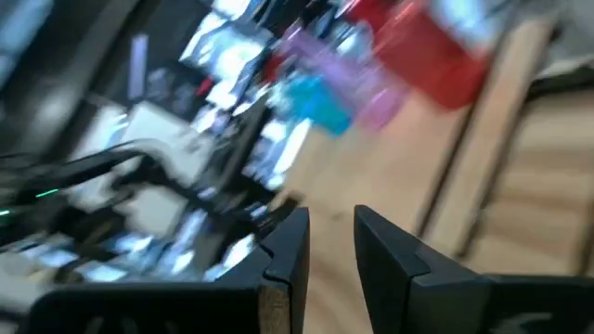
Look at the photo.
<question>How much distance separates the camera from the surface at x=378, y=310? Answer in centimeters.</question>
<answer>7.9</answer>
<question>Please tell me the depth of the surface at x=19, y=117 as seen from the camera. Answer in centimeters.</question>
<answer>275.1</answer>
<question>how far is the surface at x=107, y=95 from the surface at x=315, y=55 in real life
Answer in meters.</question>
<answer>3.380</answer>
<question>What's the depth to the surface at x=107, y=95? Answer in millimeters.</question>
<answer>2996</answer>
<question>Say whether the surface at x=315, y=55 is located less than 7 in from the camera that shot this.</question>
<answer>Nope</answer>
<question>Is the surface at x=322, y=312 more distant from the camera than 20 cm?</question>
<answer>Yep</answer>
